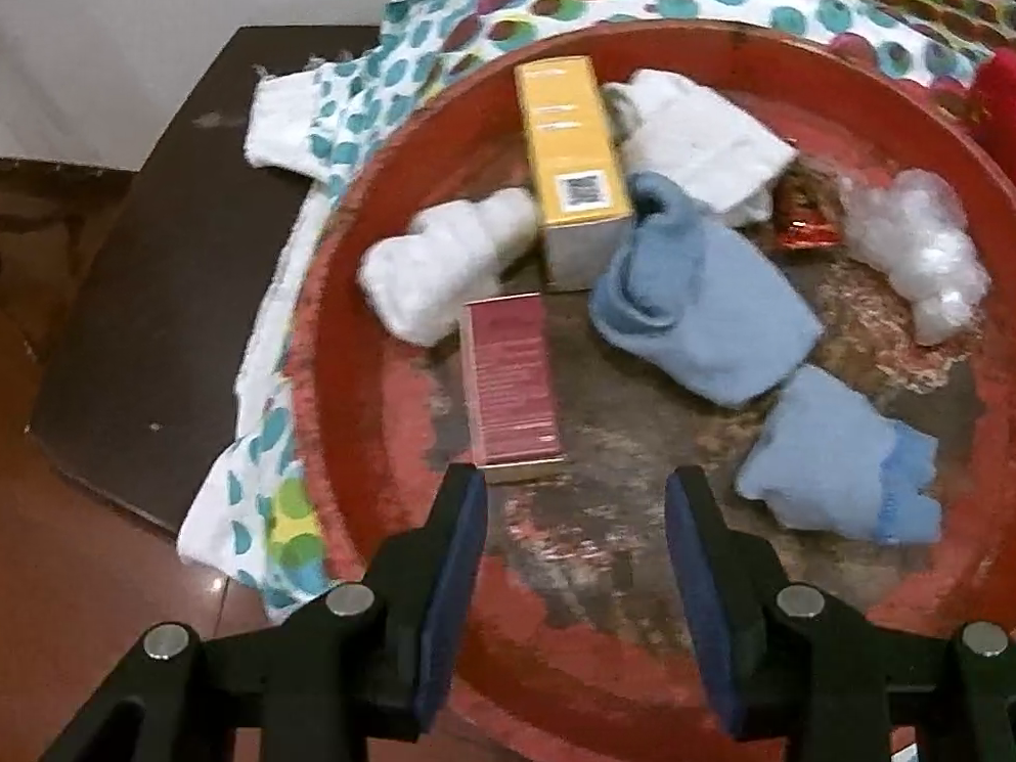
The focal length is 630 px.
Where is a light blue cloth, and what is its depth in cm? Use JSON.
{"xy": [689, 296], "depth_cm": 21.0}
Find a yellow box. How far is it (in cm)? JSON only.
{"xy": [581, 190], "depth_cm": 22.2}
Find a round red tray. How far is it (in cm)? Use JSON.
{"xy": [575, 661], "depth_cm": 19.6}
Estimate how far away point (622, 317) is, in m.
0.214
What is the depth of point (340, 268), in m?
0.231
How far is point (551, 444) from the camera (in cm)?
20.3
